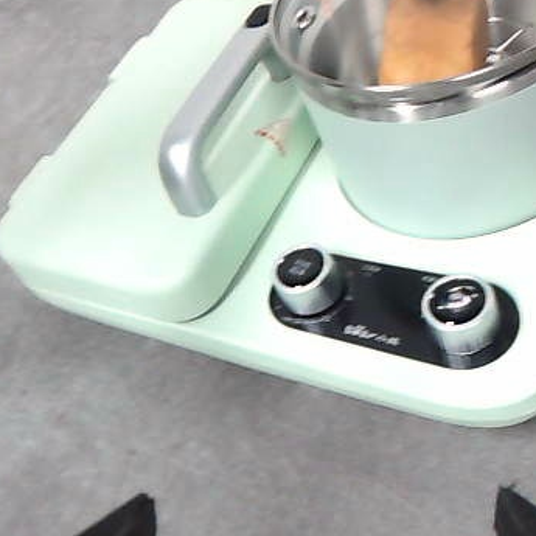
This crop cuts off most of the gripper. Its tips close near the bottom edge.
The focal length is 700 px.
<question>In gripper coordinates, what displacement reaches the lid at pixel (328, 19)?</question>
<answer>right by 0.3 centimeters, up by 9.9 centimeters, forward by 29.5 centimeters</answer>
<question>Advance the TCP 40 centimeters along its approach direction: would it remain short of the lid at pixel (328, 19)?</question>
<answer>no</answer>
